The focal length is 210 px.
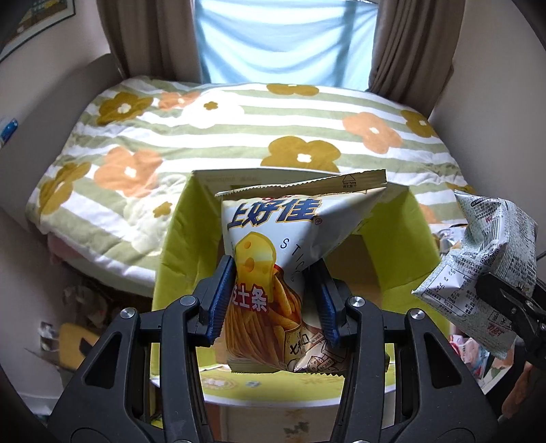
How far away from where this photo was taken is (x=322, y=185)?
0.370ft

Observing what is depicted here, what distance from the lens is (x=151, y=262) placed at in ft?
1.517

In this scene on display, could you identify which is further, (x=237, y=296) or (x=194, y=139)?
(x=194, y=139)

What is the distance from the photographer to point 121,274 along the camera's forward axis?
433 mm

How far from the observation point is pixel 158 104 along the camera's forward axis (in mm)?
823

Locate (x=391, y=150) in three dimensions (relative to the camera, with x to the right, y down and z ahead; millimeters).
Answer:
(489, -247, 755)

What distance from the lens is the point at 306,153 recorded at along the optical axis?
28.18 inches

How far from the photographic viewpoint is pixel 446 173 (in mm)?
701

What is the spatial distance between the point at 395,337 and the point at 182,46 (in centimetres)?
134.8

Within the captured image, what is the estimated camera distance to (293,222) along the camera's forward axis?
94 mm

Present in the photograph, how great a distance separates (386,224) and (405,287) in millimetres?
101

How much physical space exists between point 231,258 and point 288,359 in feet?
0.200

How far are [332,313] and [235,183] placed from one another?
219 mm

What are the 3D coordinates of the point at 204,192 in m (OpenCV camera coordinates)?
(-0.093, -0.024, 0.271)

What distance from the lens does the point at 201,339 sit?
63 mm

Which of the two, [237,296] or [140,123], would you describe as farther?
[140,123]

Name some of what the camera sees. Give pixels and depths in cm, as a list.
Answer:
- white cheese-stick bag (283, 259): 8.9 cm
- open box (184, 239): 22.6 cm
- quilt (239, 119): 80.7 cm

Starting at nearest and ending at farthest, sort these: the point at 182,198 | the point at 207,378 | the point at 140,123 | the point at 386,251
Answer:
the point at 207,378 → the point at 182,198 → the point at 386,251 → the point at 140,123
